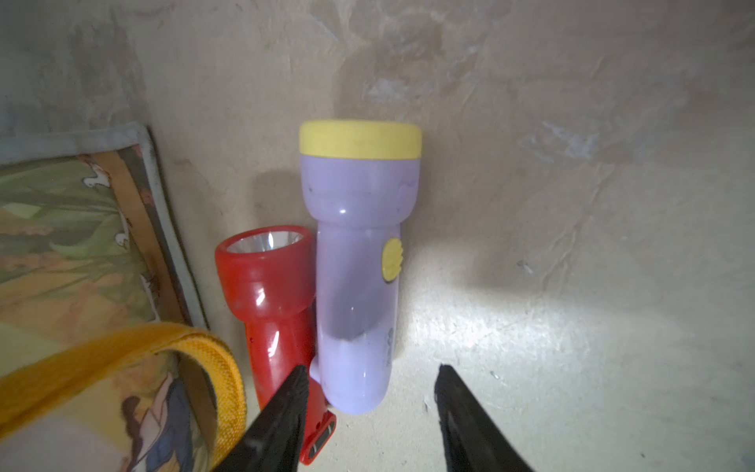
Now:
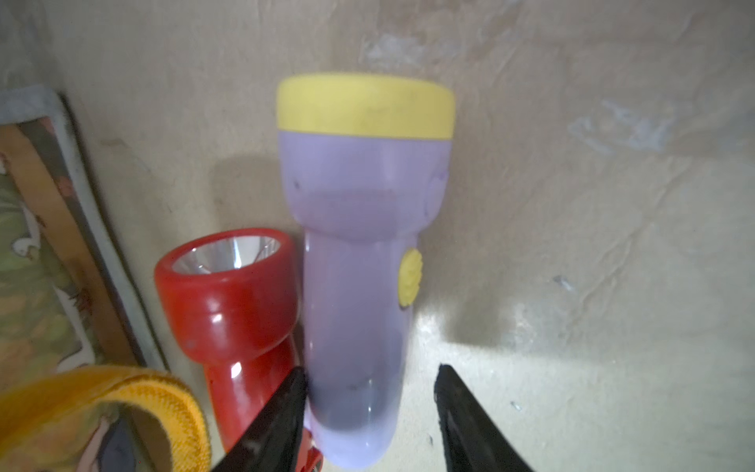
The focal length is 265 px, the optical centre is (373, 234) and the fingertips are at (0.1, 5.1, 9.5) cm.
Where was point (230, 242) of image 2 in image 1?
[266, 235]
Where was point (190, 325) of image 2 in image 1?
[238, 290]
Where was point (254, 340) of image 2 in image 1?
[283, 304]
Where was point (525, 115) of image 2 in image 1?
[485, 134]
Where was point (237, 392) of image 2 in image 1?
[269, 348]
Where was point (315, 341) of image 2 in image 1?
[327, 303]
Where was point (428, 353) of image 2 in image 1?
[420, 328]
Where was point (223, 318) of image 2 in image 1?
[262, 286]
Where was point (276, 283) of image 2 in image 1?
[300, 263]
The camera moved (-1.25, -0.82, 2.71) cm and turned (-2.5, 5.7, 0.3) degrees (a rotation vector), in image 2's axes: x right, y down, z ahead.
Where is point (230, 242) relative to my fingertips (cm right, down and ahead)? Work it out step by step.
Same point in image 1: (266, 235)
Lens distortion: small
Corrected for the turn = (266, 235) rotated by (2.5, -5.7, -0.3) degrees = (234, 224)
Shift in y = 224 − 242 = -18 px
Pixels from centre = 224 − 234 = -10 px
Depth = (focal length × move down − pixels from centre × move ahead) ÷ shift = (265 × (-0.82) − (-10) × 2.71) ÷ (-18) = (-217.3 − (-27.1)) ÷ (-18) = -190.2 ÷ (-18) = 10.6 cm
Right of the camera = (x − centre x) × depth ÷ focal length = (230 − 373) × 10.6 ÷ 265 = -5.7 cm
Down from the camera = (y − centre y) × depth ÷ focal length = (242 − 234) × 10.6 ÷ 265 = 0.3 cm
From the fingertips = (right, down, depth) − fingertips = (-5.7, 0.3, 10.6) − (0.1, 5.1, 9.5) = (-5.8, -4.8, 1.1) cm
Between the fingers? no
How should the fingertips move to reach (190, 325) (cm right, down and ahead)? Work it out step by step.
Same point in image 1: (238, 290)
Lens distortion: small
Corrected for the turn = (238, 290) rotated by (2.5, -5.7, -0.3) degrees = (205, 282)
Shift in y = 282 − 325 = -43 px
Pixels from centre = 282 − 234 = 48 px
Depth = (focal length × move down − pixels from centre × move ahead) ÷ shift = (265 × (-0.82) − 48 × 2.71) ÷ (-43) = (-217.3 − 130.08) ÷ (-43) = -347.38 ÷ (-43) = 8.1 cm
Right of the camera ≈ -5.6 cm
Down from the camera ≈ 2.6 cm
From the fingertips = (right, down, depth) − fingertips = (-5.6, 2.6, 8.1) − (0.1, 5.1, 9.5) = (-5.7, -2.5, -1.4) cm
Between the fingers? no
